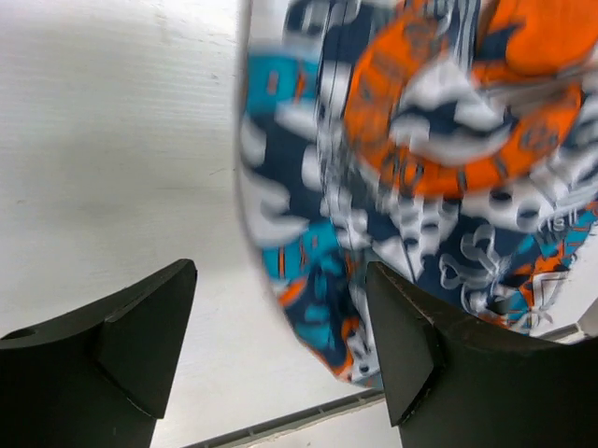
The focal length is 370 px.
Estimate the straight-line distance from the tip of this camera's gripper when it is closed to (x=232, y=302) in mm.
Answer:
146

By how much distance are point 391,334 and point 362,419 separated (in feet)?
1.51

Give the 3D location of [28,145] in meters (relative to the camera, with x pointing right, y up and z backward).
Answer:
(-0.124, 0.039, -0.171)

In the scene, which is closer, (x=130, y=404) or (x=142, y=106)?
(x=130, y=404)

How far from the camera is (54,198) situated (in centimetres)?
18.9

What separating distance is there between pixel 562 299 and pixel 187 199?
61.3 centimetres

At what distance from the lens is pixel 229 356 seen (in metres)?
0.32

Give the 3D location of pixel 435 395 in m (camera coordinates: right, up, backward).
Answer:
(0.031, -0.036, -0.078)

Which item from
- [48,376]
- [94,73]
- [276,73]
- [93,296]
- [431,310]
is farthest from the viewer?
[93,296]

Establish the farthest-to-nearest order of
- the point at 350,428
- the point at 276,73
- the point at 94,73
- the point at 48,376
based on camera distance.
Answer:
1. the point at 350,428
2. the point at 276,73
3. the point at 94,73
4. the point at 48,376

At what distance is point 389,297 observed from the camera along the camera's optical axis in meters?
0.11

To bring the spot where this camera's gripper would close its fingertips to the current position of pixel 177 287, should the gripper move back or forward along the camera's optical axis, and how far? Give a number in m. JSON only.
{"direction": "back", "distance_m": 0.019}

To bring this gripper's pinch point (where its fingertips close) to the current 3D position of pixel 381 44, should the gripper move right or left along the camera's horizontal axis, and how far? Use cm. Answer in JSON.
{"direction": "right", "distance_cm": 5.0}

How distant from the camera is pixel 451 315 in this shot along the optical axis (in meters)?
0.09

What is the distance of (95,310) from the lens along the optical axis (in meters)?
0.09

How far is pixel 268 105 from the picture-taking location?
7.78 inches

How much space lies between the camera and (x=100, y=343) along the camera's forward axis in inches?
3.13

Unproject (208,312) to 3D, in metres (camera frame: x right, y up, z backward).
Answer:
(-0.063, -0.064, -0.279)

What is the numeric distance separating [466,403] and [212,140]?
7.01 inches

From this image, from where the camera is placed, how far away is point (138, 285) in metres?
0.11

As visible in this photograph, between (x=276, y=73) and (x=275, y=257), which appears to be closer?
(x=276, y=73)

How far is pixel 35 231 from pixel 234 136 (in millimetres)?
118

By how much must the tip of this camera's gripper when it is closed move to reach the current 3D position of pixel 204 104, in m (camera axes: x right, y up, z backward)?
(-0.041, 0.082, -0.043)

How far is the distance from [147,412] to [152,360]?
0.01 metres

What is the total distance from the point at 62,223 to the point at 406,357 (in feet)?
0.62

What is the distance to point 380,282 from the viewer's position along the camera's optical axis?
0.13 m

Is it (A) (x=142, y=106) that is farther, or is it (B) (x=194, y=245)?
(B) (x=194, y=245)
